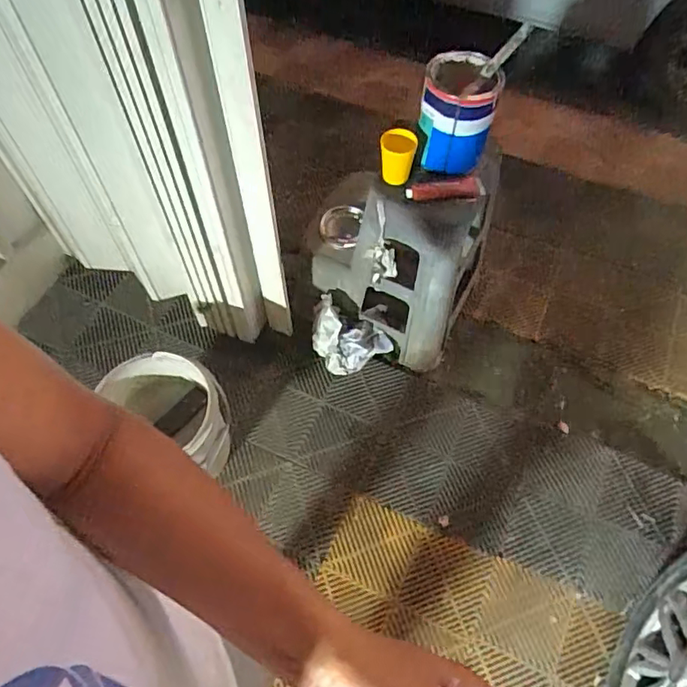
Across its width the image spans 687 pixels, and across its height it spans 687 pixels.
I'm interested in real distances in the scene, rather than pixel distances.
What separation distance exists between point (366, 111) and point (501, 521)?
1.675 metres

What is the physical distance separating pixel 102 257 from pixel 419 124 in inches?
41.34

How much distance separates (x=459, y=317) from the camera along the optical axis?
173.0 cm

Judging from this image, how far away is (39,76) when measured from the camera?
3.514ft

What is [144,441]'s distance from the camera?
421 millimetres

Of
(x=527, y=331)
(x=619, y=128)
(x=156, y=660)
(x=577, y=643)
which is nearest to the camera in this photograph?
(x=156, y=660)

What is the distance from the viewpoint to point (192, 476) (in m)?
0.420

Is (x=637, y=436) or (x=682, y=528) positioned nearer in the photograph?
(x=682, y=528)

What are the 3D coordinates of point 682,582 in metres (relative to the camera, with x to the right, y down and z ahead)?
(0.744, 0.523, 1.200)

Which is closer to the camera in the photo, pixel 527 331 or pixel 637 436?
pixel 637 436

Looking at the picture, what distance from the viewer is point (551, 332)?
184.2 cm

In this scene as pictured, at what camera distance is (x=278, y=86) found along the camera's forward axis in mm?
2388

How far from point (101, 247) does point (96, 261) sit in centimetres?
10.0

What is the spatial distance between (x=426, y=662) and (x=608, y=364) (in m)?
1.644

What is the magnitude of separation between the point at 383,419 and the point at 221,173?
841 millimetres

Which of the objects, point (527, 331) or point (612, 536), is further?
point (527, 331)

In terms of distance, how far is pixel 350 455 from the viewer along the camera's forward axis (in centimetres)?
156.0

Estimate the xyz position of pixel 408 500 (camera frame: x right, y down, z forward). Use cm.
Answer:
(17.9, 43.1, 150.4)

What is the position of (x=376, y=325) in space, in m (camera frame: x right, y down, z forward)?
(0.098, -0.054, 1.625)

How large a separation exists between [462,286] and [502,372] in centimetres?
33.0

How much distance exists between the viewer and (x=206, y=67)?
915 millimetres

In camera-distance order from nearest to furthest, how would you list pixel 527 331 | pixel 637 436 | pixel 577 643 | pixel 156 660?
1. pixel 156 660
2. pixel 577 643
3. pixel 637 436
4. pixel 527 331

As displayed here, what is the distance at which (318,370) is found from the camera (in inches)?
65.68
